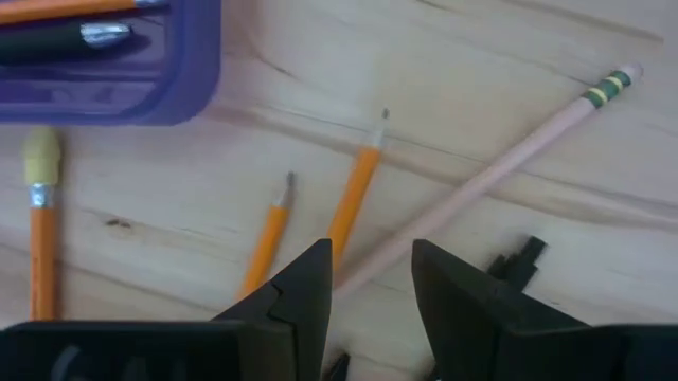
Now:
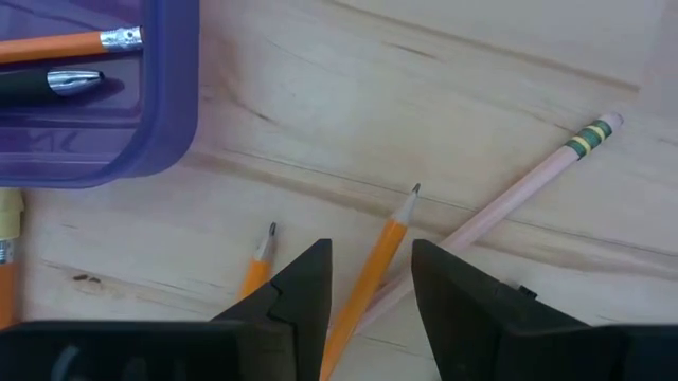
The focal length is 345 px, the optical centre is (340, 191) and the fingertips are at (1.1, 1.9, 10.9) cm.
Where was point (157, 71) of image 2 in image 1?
[181, 26]
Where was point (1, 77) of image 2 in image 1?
[39, 32]
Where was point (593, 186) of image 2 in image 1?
[608, 139]
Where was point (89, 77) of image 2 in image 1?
[119, 31]
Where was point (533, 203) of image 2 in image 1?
[545, 155]
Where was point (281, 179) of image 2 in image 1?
[298, 130]
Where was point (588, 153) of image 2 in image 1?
[604, 105]
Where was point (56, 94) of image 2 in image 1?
[89, 48]
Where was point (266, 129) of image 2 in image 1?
[285, 83]
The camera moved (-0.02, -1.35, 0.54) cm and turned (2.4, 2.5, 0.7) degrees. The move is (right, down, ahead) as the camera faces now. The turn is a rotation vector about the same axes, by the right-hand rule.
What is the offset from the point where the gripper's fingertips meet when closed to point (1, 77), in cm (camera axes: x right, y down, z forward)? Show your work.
In image 1: (39, 32)
Lens distortion: small
Corrected for the turn = (39, 32) rotated by (-2.4, -2.5, -0.7) degrees = (15, 47)
Disparity in y = 47 − 77 = -30 px
Pixels from centre = 47 − 191 = -144 px
Depth = (focal length × move down − pixels from centre × move ahead) / disparity = (345 × (-1.35) − (-144) × 0.54) / (-30) = (-465.75 − (-77.76)) / (-30) = -387.99 / (-30) = 12.9 cm
Right of the camera = (x − centre x) × depth / focal length = (1 − 340) × 12.9 / 345 = -12.7 cm
Down from the camera = (y − centre y) × depth / focal length = (77 − 191) × 12.9 / 345 = -4.3 cm
Offset = (right, down, depth) − fingertips = (-12.7, -4.3, 12.9) − (1.1, 1.9, 10.9) = (-13.8, -6.2, 2.0) cm
Would closing now pinch that exact spot? no
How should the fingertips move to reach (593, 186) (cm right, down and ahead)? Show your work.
In image 1: (608, 139)
Lens distortion: small
Corrected for the turn = (608, 139) rotated by (-2.4, -2.5, -0.7) degrees = (583, 152)
Disparity in y = 152 − 186 = -34 px
Pixels from centre = 152 − 191 = -39 px
Depth = (focal length × move down − pixels from centre × move ahead) / disparity = (345 × (-1.35) − (-39) × 0.54) / (-34) = (-465.75 − (-21.06)) / (-34) = -444.69 / (-34) = 13.1 cm
Right of the camera = (x − centre x) × depth / focal length = (593 − 340) × 13.1 / 345 = 9.6 cm
Down from the camera = (y − centre y) × depth / focal length = (186 − 191) × 13.1 / 345 = -0.2 cm
Offset = (right, down, depth) − fingertips = (9.6, -0.2, 13.1) − (1.1, 1.9, 10.9) = (8.5, -2.1, 2.2) cm
Would closing now pinch that exact spot? no
